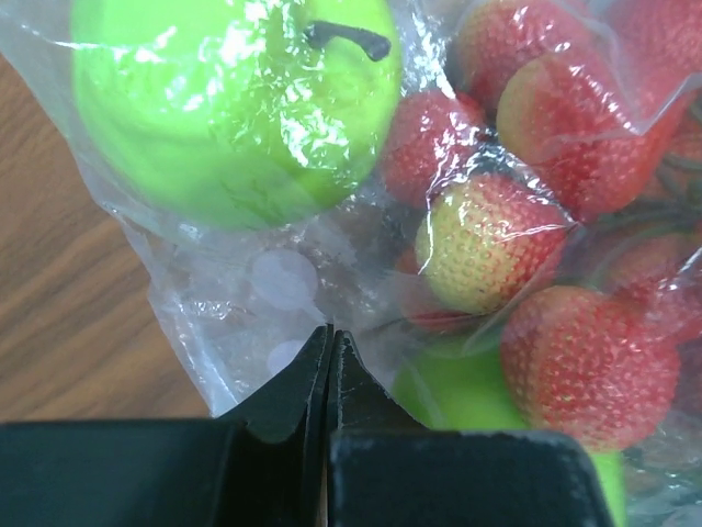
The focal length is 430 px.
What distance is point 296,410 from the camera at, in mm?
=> 80 mm
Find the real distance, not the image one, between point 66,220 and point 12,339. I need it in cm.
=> 6.3 cm
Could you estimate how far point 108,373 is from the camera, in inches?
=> 7.4 in
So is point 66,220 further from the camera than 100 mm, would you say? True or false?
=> true
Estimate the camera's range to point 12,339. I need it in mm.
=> 184 mm
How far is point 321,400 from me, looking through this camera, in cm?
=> 8.8 cm
